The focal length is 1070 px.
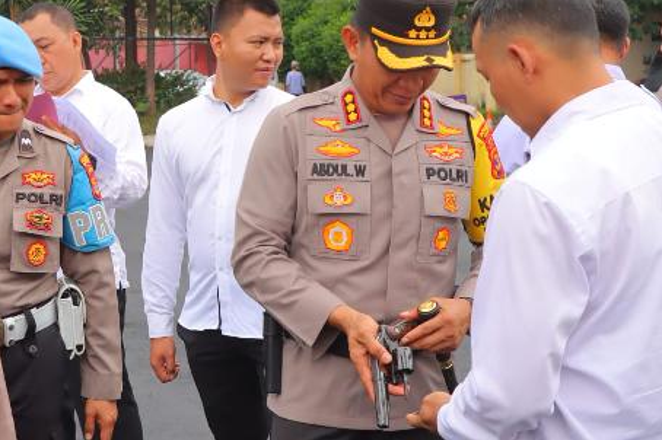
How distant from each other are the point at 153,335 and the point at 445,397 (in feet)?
5.85

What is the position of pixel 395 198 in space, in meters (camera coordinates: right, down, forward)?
(0.17, -0.06, 2.80)

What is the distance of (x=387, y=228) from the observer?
2.80 metres

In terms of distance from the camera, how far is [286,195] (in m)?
2.84

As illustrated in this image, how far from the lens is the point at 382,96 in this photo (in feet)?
9.34

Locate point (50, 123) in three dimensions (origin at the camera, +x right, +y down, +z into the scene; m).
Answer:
(-1.01, -0.35, 3.77)

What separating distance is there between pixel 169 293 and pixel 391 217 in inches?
56.7

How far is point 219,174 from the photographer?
151 inches

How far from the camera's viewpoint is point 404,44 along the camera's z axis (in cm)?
275

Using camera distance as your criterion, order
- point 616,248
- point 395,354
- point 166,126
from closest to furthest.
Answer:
1. point 616,248
2. point 395,354
3. point 166,126

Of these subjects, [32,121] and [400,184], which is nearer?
[400,184]

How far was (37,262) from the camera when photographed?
3.01 meters

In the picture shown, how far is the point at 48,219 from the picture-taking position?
119 inches

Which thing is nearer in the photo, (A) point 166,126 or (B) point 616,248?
(B) point 616,248

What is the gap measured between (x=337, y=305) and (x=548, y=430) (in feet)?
2.29

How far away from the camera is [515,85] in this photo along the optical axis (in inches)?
84.6

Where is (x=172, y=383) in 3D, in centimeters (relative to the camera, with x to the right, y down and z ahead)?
(-89, 92, 599)

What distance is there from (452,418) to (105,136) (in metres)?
2.76

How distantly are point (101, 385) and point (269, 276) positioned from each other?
713mm

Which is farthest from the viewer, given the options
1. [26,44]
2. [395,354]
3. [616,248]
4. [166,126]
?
[166,126]

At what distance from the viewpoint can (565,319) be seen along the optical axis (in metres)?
1.98

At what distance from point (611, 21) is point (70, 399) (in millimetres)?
2736

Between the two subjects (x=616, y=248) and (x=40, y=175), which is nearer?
(x=616, y=248)
